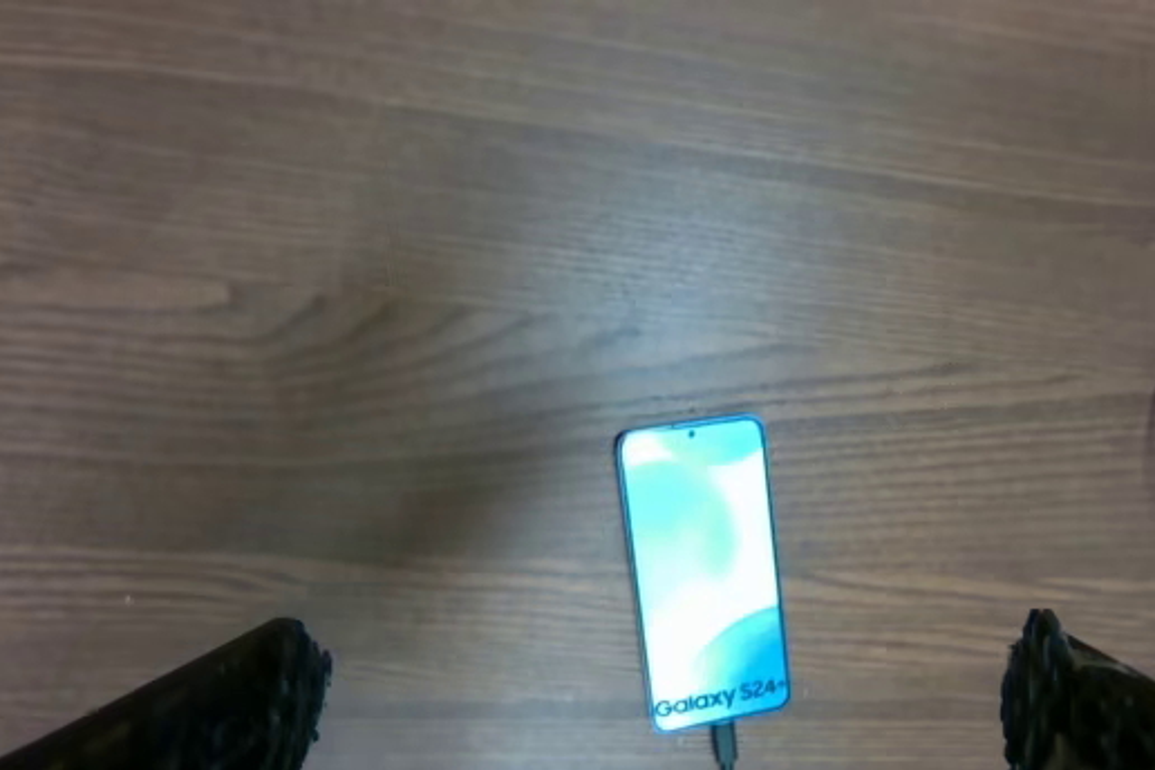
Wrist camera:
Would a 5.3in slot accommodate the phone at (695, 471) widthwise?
yes
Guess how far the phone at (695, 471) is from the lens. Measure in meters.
about 0.366m
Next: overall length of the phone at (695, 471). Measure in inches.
about 6.2in
